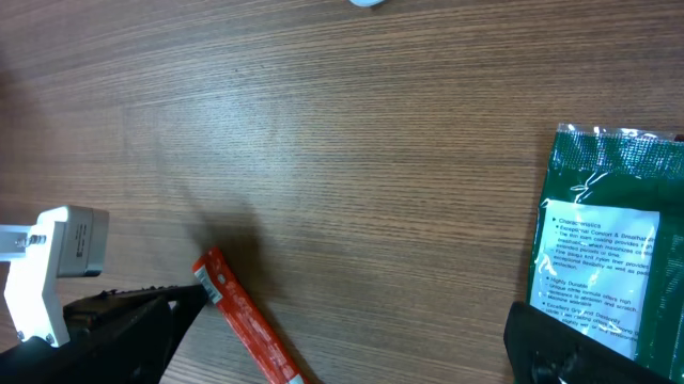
Leaving out the nearer of the thin pale green packet at (606, 265) and the red packet at (227, 292) to the camera, is the thin pale green packet at (606, 265) the one left?
Options: no | yes
no
To bring the thin pale green packet at (606, 265) into the middle of the view after focusing on the red packet at (227, 292), should I tell the operator to pan right or left?
Options: right | left
right
